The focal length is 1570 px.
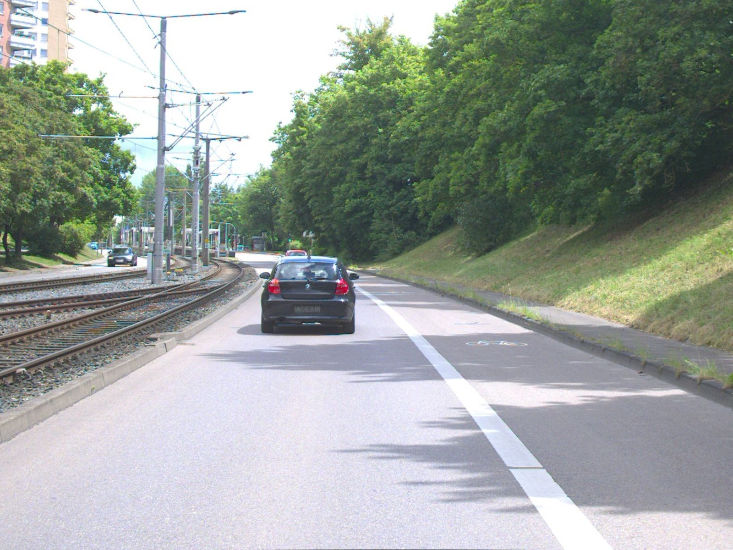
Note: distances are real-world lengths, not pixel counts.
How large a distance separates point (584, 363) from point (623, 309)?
10.5m

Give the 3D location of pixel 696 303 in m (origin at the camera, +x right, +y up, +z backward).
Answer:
(5.79, -0.49, -27.43)

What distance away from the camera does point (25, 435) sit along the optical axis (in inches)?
496

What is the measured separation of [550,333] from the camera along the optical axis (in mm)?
28953

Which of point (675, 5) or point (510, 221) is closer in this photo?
point (675, 5)

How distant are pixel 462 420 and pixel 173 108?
164ft

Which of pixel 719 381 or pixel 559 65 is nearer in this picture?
pixel 719 381

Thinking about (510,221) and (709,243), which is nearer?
(709,243)

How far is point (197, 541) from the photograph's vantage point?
8220 millimetres

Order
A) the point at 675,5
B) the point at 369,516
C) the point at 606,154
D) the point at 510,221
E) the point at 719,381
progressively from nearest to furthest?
the point at 369,516
the point at 719,381
the point at 675,5
the point at 606,154
the point at 510,221

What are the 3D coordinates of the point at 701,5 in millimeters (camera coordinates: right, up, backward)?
(9147, 7312, -42724)

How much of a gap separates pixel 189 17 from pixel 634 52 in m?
24.9

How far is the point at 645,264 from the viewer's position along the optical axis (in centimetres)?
3989

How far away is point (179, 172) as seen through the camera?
63.0 meters

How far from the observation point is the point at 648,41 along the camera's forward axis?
1708 inches

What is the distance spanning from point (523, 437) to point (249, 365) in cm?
854

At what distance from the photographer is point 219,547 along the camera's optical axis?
26.8 ft

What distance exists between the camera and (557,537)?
846cm

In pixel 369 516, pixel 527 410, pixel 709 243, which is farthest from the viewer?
pixel 709 243

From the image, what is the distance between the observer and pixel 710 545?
8235 millimetres

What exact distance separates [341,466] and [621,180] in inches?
1620

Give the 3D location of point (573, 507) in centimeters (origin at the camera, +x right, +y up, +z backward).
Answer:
(124, -138, -939)

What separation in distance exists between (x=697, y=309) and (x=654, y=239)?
17.7 meters
